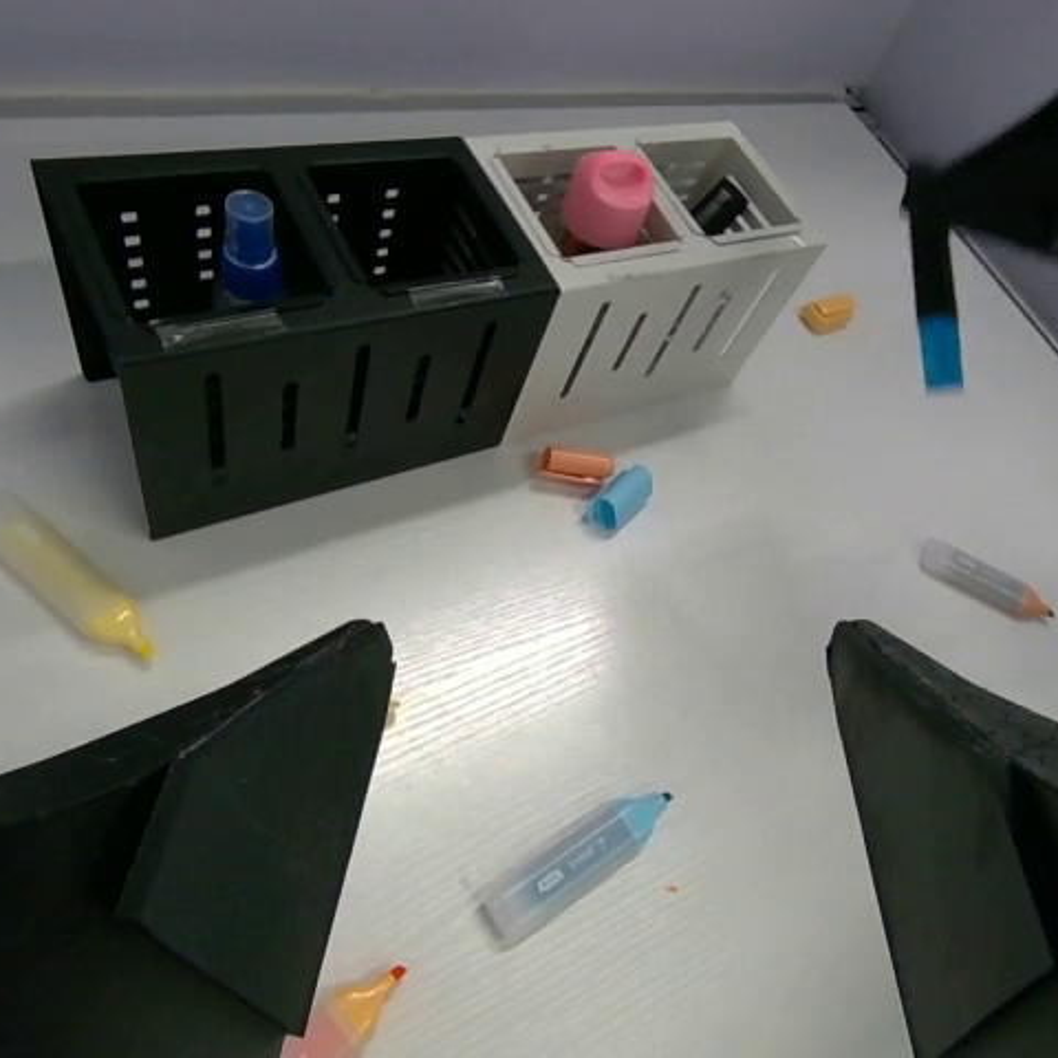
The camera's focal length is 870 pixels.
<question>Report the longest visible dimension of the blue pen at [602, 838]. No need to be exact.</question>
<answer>10 cm.</answer>
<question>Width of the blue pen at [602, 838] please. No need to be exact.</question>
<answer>3 cm.</answer>
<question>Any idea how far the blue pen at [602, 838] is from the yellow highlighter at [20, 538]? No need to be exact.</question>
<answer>29 cm.</answer>
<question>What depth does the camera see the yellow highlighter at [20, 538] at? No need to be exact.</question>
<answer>37 cm.</answer>
